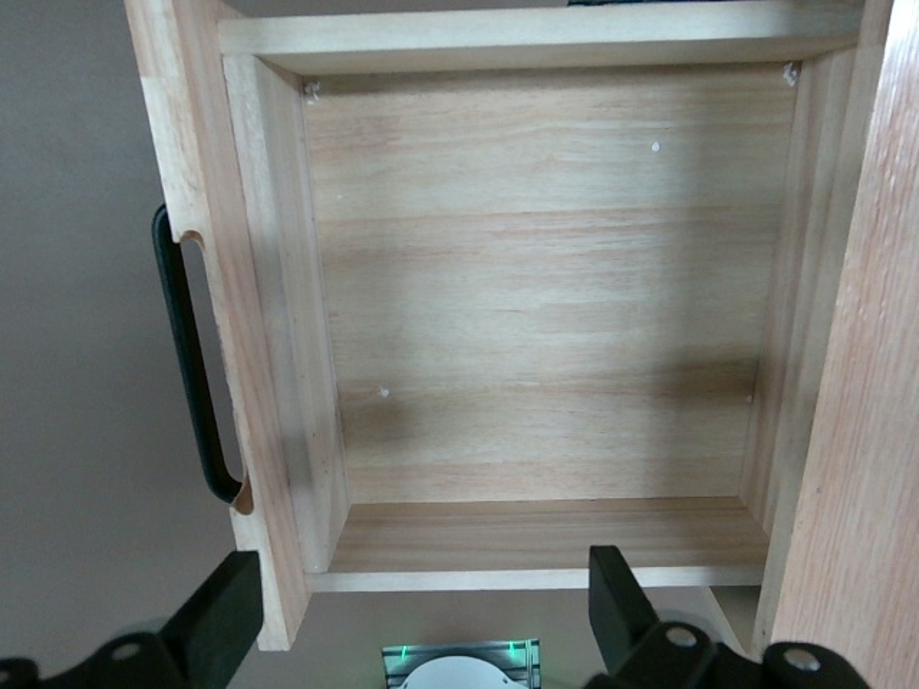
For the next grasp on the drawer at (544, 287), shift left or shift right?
right
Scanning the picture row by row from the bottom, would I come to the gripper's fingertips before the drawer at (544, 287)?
yes
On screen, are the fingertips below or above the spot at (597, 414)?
below
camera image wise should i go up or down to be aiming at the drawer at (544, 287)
up
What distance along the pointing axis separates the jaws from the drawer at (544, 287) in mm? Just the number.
172
